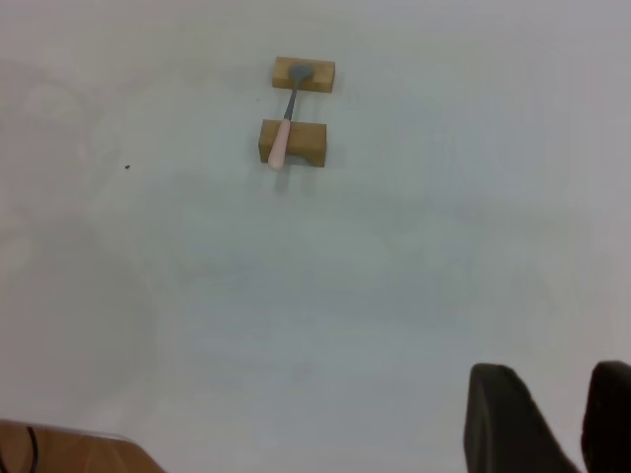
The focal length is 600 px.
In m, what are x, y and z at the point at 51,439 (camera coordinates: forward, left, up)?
(0.409, 0.175, -0.134)

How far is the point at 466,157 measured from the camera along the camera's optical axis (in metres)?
0.513

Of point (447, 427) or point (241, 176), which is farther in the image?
point (241, 176)

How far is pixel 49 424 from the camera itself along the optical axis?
0.410m

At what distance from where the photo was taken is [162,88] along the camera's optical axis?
54.5 cm

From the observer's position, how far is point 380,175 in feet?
1.653

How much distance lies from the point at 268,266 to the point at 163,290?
0.267 ft

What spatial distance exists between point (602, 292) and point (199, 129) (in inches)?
13.86

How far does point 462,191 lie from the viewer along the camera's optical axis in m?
0.498

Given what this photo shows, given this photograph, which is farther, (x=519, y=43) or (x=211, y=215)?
(x=519, y=43)

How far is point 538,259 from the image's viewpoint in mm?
469

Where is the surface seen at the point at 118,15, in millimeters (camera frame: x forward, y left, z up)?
(587, 185, 220)

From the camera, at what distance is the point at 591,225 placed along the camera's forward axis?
19.06 inches

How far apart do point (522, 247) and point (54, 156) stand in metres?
0.391

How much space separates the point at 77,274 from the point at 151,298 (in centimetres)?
6.1

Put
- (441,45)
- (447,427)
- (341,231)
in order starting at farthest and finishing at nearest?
1. (441,45)
2. (341,231)
3. (447,427)

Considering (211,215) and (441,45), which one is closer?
(211,215)

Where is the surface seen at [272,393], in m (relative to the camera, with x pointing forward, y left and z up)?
(0.420, 0.026, -0.106)

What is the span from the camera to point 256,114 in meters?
0.533

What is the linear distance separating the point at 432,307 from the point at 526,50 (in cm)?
28.3

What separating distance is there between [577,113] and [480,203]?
13.5 centimetres

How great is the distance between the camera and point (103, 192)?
1.621ft

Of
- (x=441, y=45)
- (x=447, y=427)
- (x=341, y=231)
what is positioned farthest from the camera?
(x=441, y=45)
